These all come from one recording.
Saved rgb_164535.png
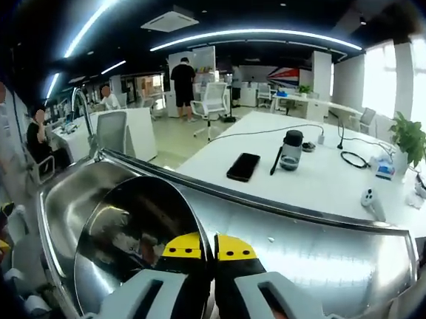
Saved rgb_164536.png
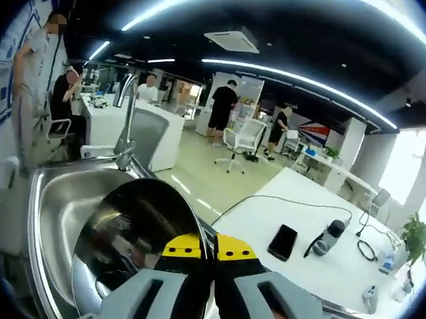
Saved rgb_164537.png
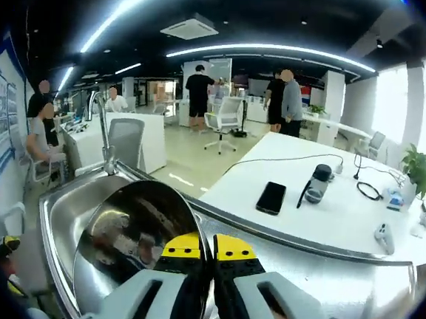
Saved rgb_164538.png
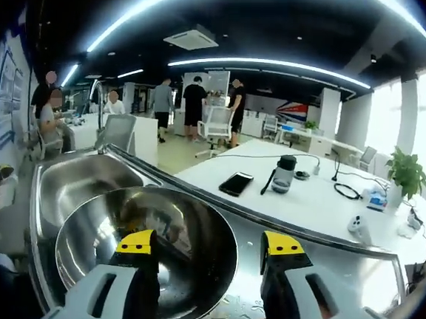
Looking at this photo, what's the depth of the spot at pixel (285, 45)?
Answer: 260 cm.
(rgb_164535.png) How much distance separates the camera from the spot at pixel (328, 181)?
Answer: 42 cm.
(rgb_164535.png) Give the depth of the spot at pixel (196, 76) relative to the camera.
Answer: 381 cm.
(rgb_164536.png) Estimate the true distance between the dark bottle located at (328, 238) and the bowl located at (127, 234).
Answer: 56 cm.
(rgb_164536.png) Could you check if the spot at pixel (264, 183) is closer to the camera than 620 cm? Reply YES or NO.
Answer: YES.
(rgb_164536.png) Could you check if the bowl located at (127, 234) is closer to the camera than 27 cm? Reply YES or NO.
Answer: YES.
